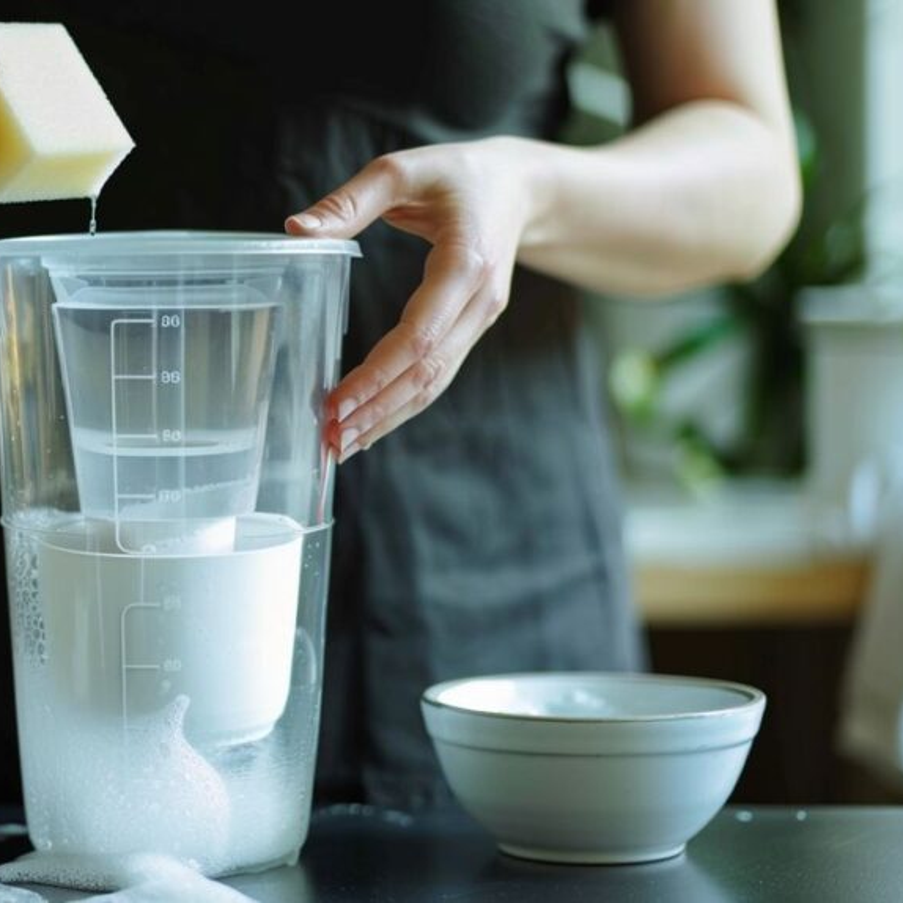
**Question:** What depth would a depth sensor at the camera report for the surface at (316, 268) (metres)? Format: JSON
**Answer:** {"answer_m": 1.30}

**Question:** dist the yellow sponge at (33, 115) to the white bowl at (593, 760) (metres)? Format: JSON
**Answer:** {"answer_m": 0.37}

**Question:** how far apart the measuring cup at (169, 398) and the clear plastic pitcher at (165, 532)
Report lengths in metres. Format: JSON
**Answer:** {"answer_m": 0.06}

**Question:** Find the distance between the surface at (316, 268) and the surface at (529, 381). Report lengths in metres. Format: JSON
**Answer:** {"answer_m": 0.38}

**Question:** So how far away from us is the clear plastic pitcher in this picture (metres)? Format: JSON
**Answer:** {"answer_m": 1.27}

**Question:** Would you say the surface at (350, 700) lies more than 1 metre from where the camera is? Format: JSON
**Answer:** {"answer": true}

